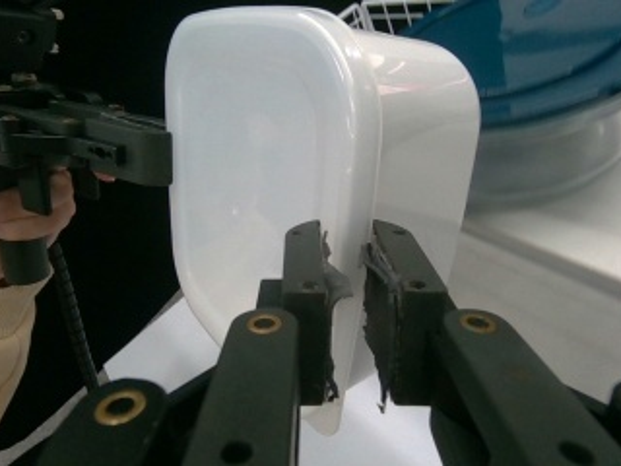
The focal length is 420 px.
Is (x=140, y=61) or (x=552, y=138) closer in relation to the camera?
(x=552, y=138)

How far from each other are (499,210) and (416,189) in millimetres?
120

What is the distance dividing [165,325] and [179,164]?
0.439m

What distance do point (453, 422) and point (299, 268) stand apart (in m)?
0.037

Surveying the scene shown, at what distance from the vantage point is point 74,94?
9.10 inches

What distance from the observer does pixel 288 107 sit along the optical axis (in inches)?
4.62

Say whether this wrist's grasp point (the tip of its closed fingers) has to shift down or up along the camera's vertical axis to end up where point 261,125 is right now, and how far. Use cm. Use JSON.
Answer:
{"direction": "up", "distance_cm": 4.2}

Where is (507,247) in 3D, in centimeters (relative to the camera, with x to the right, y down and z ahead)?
(10.3, 0.8, 21.9)

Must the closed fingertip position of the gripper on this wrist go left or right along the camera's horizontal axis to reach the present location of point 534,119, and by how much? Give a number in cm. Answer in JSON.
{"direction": "right", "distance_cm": 8.3}

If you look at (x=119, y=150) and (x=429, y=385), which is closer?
(x=429, y=385)

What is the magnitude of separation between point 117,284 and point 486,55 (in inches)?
46.41

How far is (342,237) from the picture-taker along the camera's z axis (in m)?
0.099

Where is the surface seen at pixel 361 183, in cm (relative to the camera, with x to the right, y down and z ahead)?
(1.2, -1.1, 9.7)

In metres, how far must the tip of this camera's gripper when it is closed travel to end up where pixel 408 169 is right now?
0.032

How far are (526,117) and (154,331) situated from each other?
0.540 metres

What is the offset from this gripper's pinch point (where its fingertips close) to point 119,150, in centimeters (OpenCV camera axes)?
(-8.9, -4.1, 6.5)

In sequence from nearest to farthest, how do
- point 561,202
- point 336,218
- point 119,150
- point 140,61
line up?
point 336,218 < point 119,150 < point 561,202 < point 140,61

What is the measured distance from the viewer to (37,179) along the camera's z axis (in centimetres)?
18.7

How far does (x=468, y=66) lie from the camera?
0.216 meters

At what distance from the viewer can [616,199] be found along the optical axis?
205 millimetres

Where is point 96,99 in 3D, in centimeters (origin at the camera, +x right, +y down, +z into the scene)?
(-11.6, -7.2, 22.7)

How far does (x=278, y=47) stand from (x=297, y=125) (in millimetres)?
21

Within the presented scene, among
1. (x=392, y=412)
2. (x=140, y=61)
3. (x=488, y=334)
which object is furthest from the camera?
(x=140, y=61)

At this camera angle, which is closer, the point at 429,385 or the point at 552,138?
the point at 429,385

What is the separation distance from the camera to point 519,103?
18.0 cm

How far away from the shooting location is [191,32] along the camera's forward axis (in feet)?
0.535

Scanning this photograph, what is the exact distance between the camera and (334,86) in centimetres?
9.5
